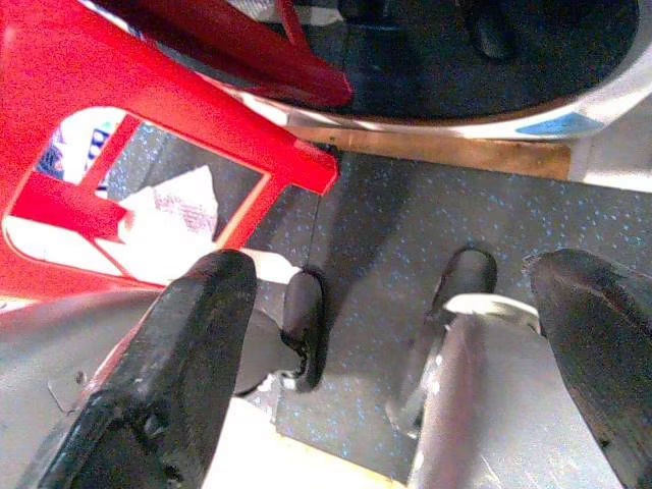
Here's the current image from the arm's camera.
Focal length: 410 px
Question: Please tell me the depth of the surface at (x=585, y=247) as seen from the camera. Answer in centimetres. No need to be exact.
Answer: 56 centimetres

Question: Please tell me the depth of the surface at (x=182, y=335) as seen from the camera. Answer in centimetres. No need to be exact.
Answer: 6 centimetres

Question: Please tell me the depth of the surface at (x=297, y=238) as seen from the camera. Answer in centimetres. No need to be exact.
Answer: 70 centimetres

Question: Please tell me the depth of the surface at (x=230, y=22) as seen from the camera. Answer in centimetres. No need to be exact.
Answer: 43 centimetres

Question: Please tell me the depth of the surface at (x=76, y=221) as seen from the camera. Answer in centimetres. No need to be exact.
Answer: 76 centimetres

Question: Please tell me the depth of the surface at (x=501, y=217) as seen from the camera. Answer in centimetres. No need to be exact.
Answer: 59 centimetres

